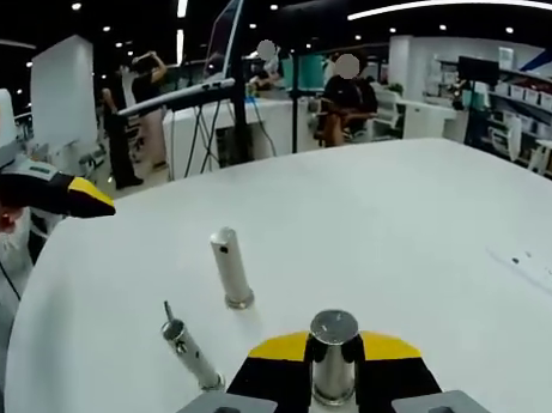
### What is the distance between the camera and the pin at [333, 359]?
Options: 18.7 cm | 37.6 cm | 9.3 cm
9.3 cm

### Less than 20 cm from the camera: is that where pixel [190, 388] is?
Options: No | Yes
Yes

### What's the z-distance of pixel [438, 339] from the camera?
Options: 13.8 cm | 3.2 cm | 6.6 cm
13.8 cm

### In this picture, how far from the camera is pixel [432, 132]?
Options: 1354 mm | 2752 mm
2752 mm

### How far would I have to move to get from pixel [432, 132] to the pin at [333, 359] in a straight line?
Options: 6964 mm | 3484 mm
3484 mm

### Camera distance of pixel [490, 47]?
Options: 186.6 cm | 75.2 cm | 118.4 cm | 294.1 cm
294.1 cm

